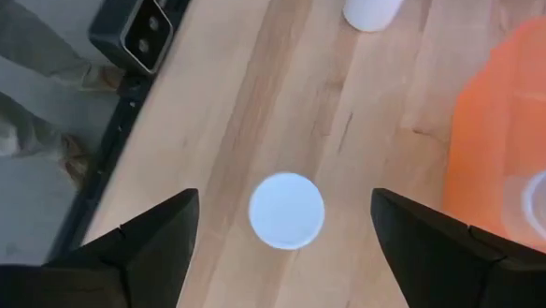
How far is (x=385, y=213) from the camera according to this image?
9.8cm

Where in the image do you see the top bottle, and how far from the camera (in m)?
(372, 7), 0.214 m

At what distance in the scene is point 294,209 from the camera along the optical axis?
0.472ft

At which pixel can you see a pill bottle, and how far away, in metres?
(285,211), 0.144 metres

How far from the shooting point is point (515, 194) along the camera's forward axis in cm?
17.3

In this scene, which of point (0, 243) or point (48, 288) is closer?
point (48, 288)

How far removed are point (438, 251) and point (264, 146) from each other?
0.16m

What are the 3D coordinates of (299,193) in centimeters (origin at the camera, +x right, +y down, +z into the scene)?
(1.3, 1.9, 14.5)

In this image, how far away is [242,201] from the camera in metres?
0.21

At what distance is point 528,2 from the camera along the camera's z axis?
0.791ft

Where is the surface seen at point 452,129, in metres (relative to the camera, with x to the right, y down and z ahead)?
(0.129, -0.017, 0.222)

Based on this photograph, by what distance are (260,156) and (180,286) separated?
0.14 m

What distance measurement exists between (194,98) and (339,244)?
150mm

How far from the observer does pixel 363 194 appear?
214 millimetres

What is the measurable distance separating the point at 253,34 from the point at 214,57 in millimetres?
37

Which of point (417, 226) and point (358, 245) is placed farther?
point (358, 245)

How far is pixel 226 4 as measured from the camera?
0.25 m

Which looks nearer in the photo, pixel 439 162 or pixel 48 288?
pixel 48 288

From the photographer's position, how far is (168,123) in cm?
22.9
